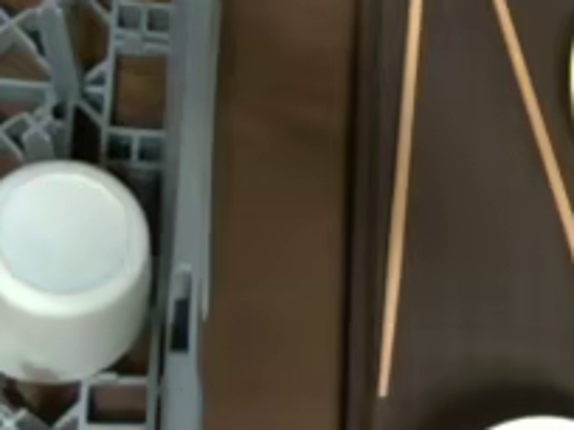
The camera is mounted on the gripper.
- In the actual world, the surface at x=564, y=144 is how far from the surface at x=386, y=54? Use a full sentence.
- A straight line from the surface at x=564, y=144 to the surface at x=386, y=54 would be 105 mm long.
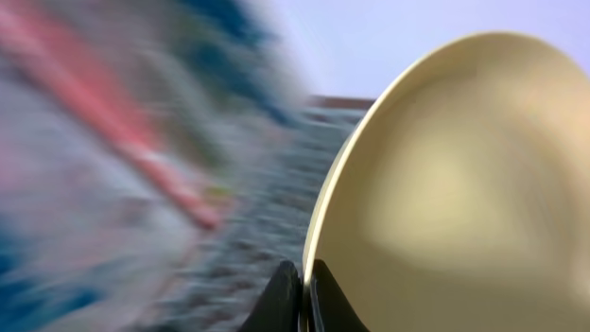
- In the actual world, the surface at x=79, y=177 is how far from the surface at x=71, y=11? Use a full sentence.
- A straight line from the surface at x=79, y=177 to the surface at x=71, y=11 would be 244 mm long.
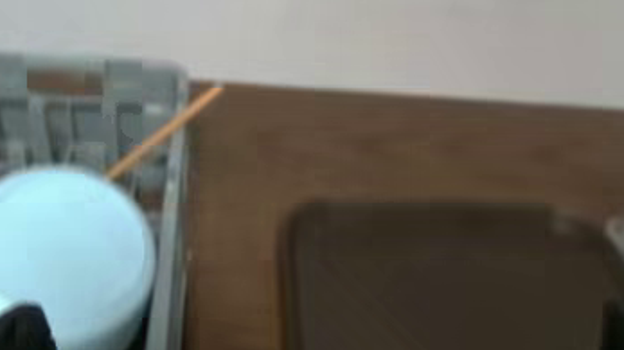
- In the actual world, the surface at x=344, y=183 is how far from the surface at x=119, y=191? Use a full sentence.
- A straight line from the surface at x=344, y=183 to the surface at x=119, y=191 would be 265 mm long.
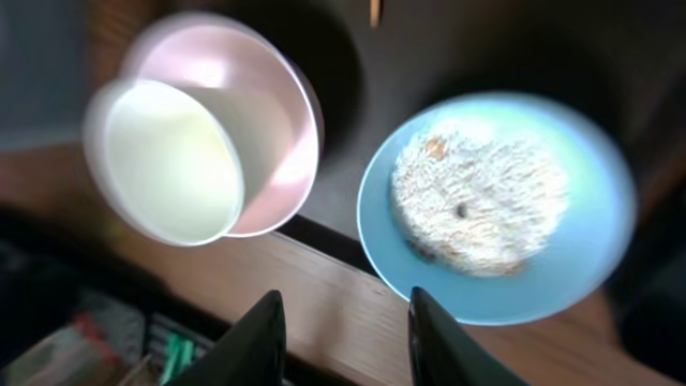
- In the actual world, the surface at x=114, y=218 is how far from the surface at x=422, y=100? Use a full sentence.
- A straight line from the surface at x=114, y=218 to the surface at x=422, y=100 would be 280 mm long.
